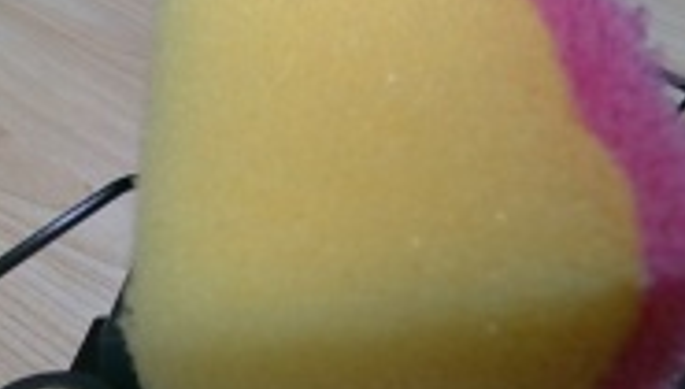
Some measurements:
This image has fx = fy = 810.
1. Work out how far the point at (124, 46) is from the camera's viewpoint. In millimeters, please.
~279 millimeters
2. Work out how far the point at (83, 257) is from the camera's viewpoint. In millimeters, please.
~220 millimeters
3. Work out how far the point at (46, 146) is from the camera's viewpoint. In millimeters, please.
~246 millimeters
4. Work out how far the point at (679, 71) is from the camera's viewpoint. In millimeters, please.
~279 millimeters
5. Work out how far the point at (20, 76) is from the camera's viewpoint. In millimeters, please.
~267 millimeters
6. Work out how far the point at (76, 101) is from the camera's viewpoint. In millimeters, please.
~260 millimeters
